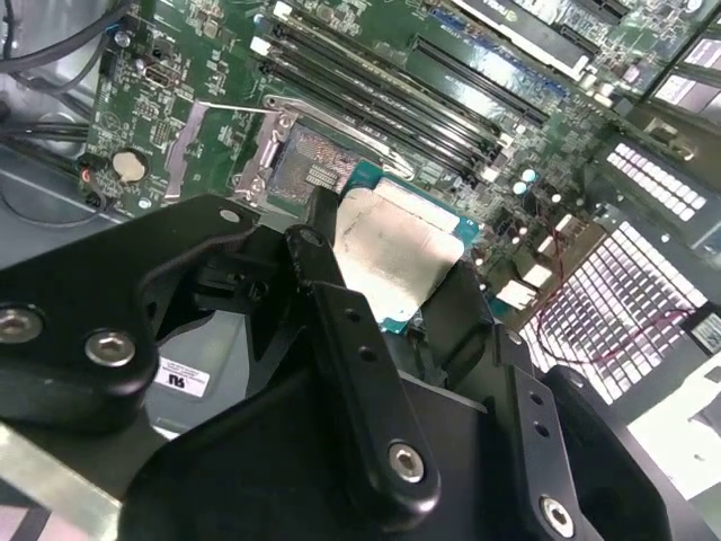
point <401, 90> or point <681, 319> farther away ... point <401, 90>
point <63, 478> or point <196, 390> farther away ... point <196, 390>
point <192, 449> or point <408, 173> farther away ... point <408, 173>
point <247, 449> z-depth (cm) ... 6.3
distance point <63, 478> to point <408, 173> (cm) ... 25.6
